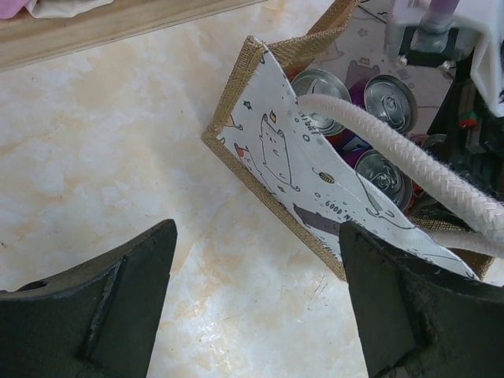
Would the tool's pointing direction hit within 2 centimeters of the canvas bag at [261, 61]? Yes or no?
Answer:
No
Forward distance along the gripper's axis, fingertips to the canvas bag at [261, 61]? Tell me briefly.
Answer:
Still 9.2 centimeters.
